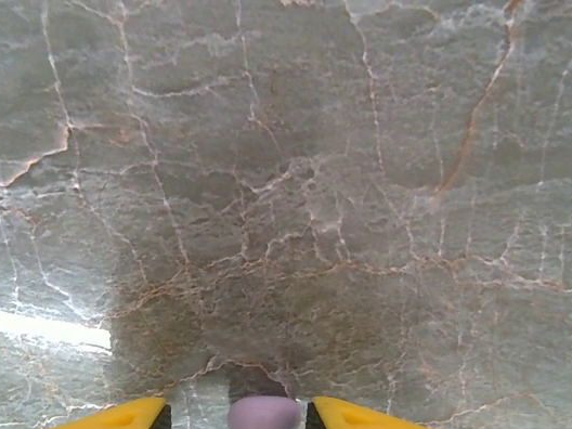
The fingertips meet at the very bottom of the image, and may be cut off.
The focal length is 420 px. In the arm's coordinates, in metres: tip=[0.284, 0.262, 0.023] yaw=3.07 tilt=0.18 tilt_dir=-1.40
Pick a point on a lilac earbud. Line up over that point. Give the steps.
Lilac earbud: at (262, 421)
Going straight down, the gripper lands at: (239, 404)
Gap right in the image ≈ 0.005 m
Gap up in the image ≈ -0.003 m
Image right, in the arm's axes = (cos(yaw), sin(yaw)) = (cos(3.07), sin(3.07)) = (-0.997, 0.072)
Image up, in the arm's axes = (-sin(yaw), cos(yaw)) = (-0.072, -0.997)
Move = gap right · image right + gap up · image up = 0.005 · (-0.997, 0.072) + (-0.003) · (-0.072, -0.997) = (-0.005, 0.003) m
Target = tip + move = (0.284, 0.262) + (-0.005, 0.003) = (0.279, 0.265) m
Distance to move = √((-0.005)² + 0.003²) = 0.006 m
Lined up before moving (within 0.02 m)? 0.006 < 0.02, so yes
